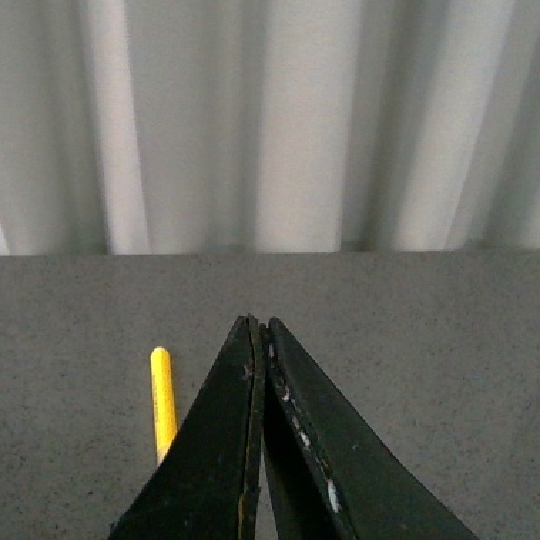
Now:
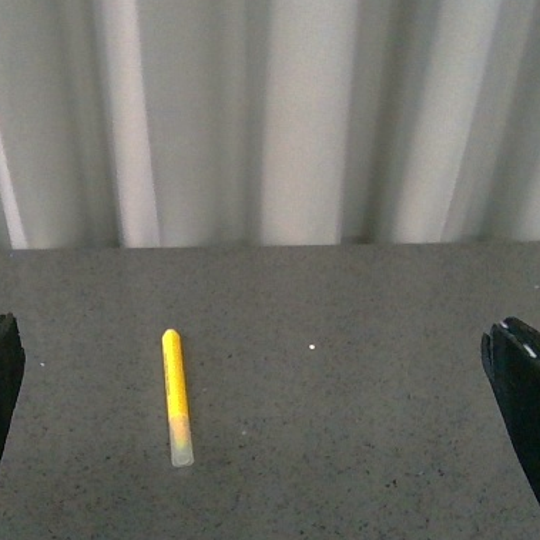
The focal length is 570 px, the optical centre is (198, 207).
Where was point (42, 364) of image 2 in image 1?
[21, 384]
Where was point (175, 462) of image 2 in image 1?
hidden
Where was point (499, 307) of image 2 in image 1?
[507, 321]
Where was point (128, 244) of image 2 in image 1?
[116, 251]
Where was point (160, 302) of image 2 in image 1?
[149, 315]
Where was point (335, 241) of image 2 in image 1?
[334, 248]
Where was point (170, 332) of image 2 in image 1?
[159, 350]
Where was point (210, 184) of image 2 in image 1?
[202, 188]
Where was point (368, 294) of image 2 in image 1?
[369, 307]
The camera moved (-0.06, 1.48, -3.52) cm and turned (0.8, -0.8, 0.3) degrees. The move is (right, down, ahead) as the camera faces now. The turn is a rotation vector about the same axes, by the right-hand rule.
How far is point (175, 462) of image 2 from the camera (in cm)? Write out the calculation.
Match in image 1: hidden, so can't triangulate
Estimated depth: about 40.4 cm
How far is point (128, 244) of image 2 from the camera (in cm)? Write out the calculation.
Match in image 1: (116, 251)
Lens distortion: small
With the camera's turn undone = (116, 251) rotated by (-0.8, 0.8, -0.3) degrees = (124, 259)
Shift in y = 259 - 244 = 15 px
Pixels from centre = 259 - 207 = 52 px
Depth = (focal length * move down - pixels from centre * move ahead) / shift = (570 * 1.48 - 52 * (-3.52)) / 15 = (843.6 - (-183.04)) / 15 = 1026.64 / 15 = 68.4 cm
